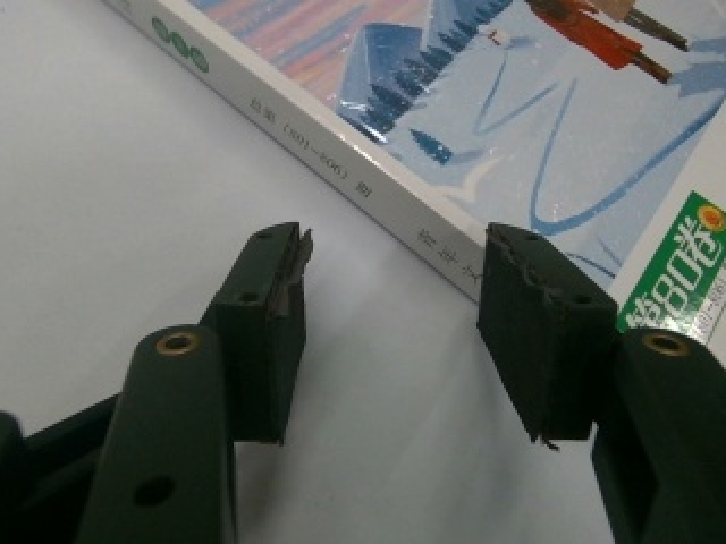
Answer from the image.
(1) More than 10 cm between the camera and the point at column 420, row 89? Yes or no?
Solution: yes
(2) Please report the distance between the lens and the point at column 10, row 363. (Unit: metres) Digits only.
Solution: 0.095
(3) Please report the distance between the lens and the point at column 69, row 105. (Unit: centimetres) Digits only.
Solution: 12.1
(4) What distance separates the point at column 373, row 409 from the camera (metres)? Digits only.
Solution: 0.103
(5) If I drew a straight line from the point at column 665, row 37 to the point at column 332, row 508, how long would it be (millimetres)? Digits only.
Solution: 183
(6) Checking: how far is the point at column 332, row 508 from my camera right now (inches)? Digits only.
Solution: 3.7
